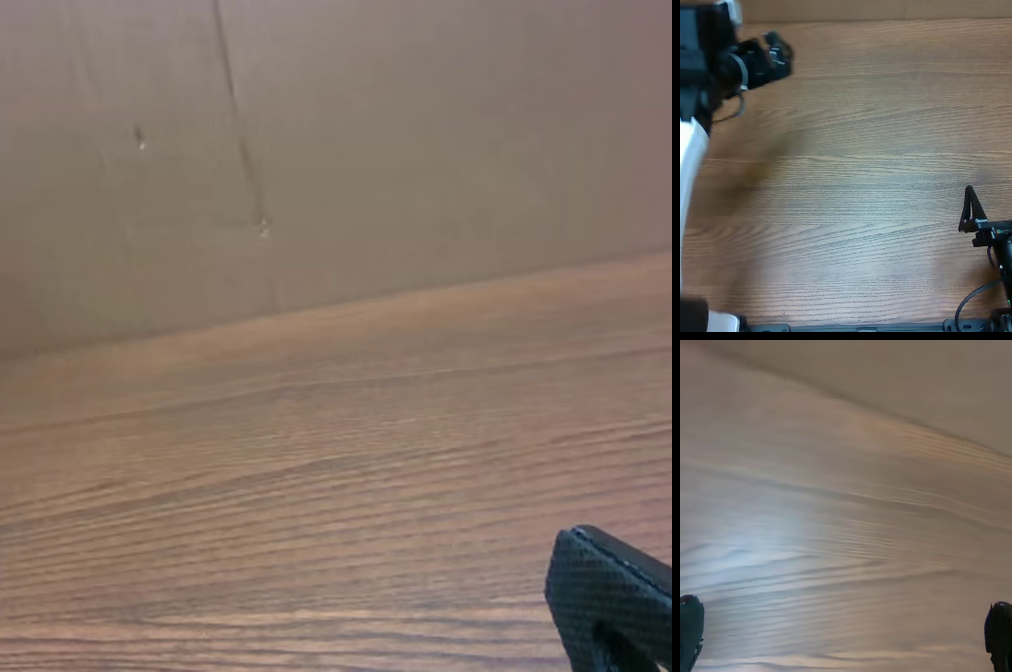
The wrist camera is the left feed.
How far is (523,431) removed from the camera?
407 mm

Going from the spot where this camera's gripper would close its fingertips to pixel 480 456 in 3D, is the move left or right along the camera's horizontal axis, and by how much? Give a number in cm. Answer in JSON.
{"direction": "right", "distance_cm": 10.0}

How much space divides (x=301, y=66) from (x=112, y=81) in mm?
180

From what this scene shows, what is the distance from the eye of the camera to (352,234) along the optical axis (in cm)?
61.7

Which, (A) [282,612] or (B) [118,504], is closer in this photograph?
(A) [282,612]

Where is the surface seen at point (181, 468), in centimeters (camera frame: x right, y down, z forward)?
(-11.2, 9.7, 43.0)

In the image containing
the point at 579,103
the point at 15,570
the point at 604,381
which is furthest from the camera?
the point at 579,103

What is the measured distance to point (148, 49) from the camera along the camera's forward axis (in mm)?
542

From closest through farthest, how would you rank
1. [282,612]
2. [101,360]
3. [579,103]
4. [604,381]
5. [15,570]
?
1. [282,612]
2. [15,570]
3. [604,381]
4. [579,103]
5. [101,360]

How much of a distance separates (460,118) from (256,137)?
0.623 ft

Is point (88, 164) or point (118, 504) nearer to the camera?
point (118, 504)

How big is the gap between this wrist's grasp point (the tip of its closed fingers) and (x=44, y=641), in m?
0.29

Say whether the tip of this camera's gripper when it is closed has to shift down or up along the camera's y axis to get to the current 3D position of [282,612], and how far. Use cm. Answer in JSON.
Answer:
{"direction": "down", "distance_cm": 10.7}

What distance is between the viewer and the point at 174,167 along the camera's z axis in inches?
23.16

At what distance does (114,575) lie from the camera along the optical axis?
0.35m

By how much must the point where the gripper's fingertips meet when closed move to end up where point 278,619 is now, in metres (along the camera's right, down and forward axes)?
(-0.018, 0.108, 0.210)

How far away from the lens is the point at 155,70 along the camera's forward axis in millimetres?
550

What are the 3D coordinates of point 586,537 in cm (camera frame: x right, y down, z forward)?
(3.5, 2.9, 9.1)

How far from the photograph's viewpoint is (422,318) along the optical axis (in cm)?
57.7

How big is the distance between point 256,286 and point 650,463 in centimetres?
40.1

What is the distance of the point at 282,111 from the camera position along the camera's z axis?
22.34 inches

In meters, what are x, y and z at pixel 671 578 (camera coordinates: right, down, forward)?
(0.040, 0.029, 0.077)

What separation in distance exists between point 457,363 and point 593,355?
9.6cm

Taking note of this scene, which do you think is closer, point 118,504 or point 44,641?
point 44,641

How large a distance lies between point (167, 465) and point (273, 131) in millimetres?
329

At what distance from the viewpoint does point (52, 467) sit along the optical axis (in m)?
0.46

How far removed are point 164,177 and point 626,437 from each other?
459 mm
